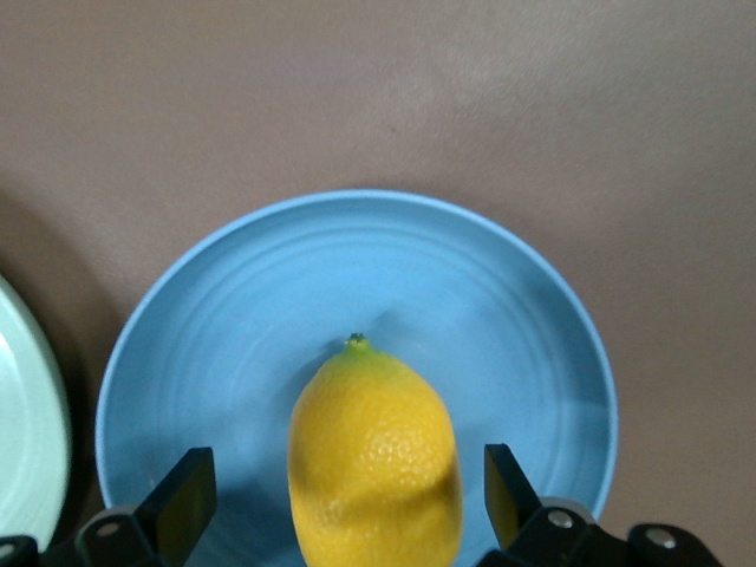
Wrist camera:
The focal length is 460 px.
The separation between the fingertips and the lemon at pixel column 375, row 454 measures 3.0 centimetres.
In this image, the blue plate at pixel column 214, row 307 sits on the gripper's left.
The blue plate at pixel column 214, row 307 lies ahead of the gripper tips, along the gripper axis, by 1.1 centimetres.
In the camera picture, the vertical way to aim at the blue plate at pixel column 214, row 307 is up.
